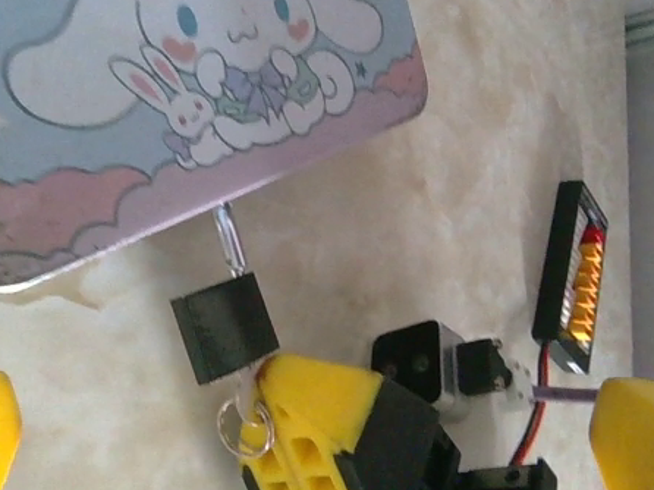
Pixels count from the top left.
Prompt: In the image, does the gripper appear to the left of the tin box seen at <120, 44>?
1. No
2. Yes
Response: 1

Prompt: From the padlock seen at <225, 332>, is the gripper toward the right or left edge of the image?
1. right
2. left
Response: 1

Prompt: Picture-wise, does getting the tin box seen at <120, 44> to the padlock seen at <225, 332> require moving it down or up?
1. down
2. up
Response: 1

